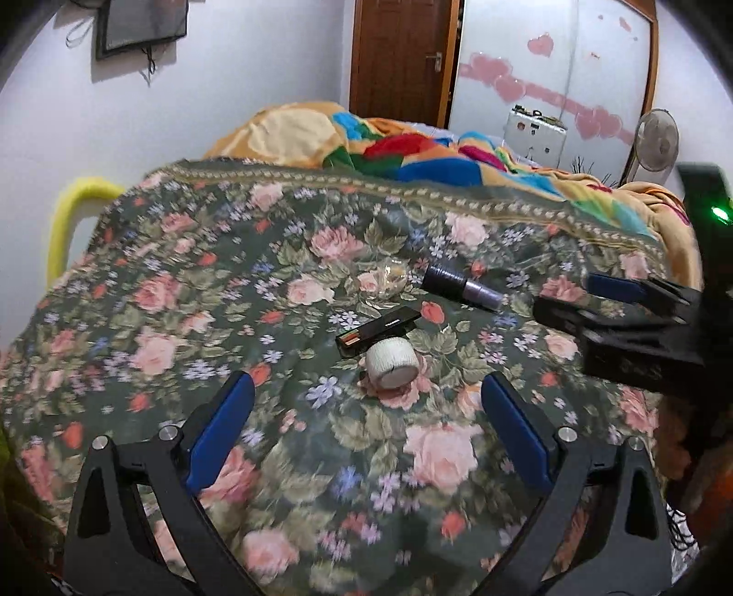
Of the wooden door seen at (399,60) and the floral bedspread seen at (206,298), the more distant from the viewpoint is the wooden door.
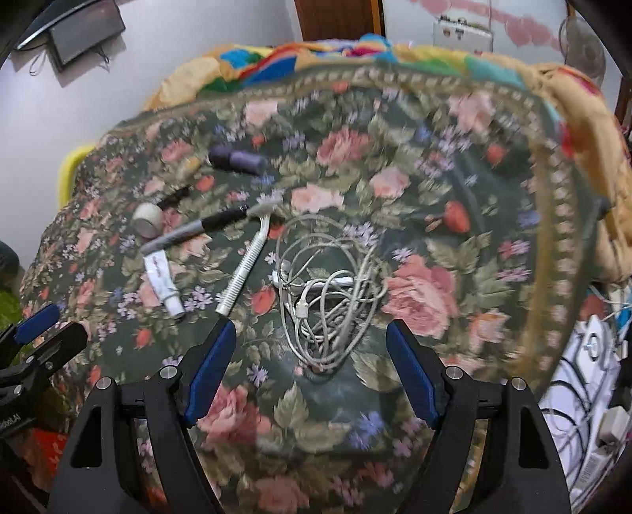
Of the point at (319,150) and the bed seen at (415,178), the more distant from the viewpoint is the point at (319,150).
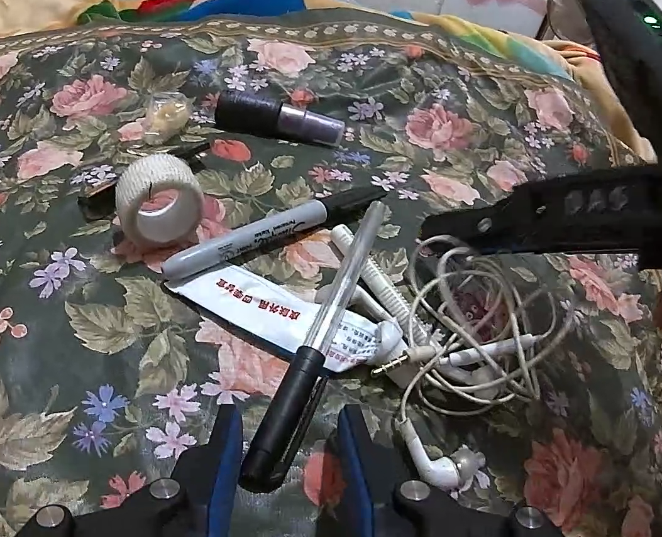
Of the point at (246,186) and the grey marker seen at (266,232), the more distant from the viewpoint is the point at (246,186).
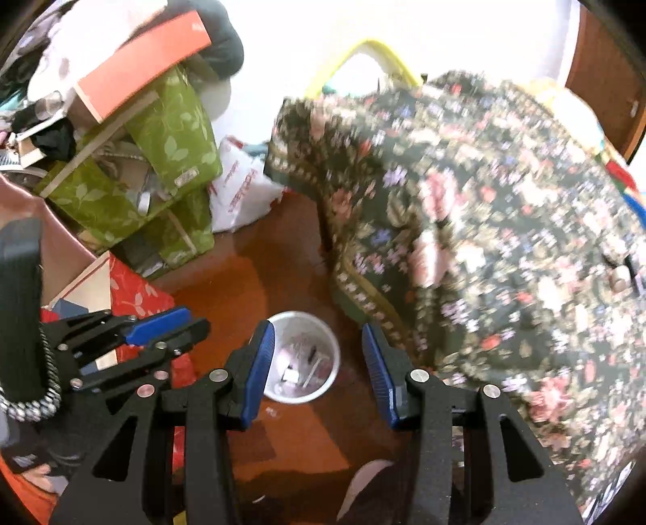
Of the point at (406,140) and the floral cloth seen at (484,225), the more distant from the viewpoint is the point at (406,140).
